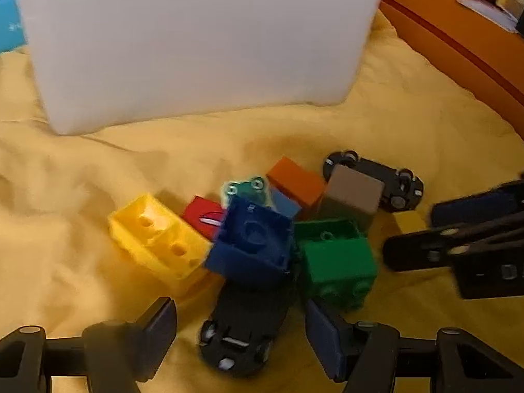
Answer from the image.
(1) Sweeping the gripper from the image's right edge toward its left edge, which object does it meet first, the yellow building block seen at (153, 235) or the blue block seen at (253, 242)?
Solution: the blue block
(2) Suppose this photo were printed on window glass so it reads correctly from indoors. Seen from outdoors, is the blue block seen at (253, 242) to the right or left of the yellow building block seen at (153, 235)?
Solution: left
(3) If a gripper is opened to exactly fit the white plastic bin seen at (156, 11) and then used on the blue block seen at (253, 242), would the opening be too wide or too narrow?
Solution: too wide
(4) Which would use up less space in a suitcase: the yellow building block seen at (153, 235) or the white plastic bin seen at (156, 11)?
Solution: the yellow building block
